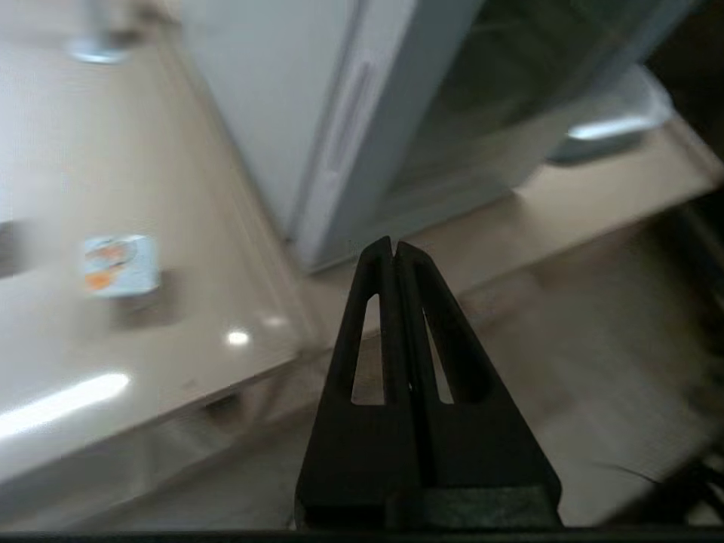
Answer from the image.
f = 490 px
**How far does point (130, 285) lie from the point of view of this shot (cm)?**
47.6 centimeters

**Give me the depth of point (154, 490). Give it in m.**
0.882 meters

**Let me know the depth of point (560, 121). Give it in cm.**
60.6 centimeters

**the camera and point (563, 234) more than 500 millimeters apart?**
yes

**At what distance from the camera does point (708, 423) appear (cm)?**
178.8 centimeters

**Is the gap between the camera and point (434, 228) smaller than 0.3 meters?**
no

